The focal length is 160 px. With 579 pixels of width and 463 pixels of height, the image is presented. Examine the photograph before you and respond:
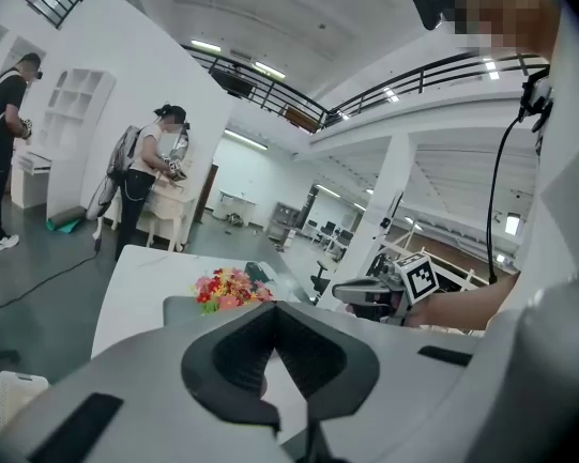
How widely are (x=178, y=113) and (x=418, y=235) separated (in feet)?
22.642

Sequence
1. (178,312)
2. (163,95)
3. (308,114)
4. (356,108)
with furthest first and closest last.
(308,114)
(356,108)
(163,95)
(178,312)

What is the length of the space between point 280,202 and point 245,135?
222.0 cm

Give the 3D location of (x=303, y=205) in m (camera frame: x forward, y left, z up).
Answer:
(5.165, -0.455, 0.825)

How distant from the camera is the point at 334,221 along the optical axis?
568.3cm

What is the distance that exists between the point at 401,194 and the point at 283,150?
380.8 centimetres

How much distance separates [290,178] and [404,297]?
485.9 cm

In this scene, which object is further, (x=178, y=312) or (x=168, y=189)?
(x=168, y=189)

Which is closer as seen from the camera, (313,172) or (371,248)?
(371,248)

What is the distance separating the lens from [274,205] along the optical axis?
15.937 ft

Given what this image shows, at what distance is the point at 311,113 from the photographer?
3.542m

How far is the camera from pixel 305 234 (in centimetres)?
554.7

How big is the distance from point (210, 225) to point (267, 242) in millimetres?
1480

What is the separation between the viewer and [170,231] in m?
1.779

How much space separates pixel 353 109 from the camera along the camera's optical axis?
3.021m

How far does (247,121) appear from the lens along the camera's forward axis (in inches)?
116.24

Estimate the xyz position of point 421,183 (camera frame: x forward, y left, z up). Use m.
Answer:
(2.758, -2.688, 0.931)

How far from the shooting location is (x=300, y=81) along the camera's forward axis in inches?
175.29

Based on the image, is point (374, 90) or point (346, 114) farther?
point (346, 114)

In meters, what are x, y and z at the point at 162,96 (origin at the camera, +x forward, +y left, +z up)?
(1.220, 1.498, 1.628)

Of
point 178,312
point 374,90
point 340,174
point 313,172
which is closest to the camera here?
point 178,312

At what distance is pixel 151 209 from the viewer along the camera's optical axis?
4.192 ft

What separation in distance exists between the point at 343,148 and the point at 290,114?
1.726 meters
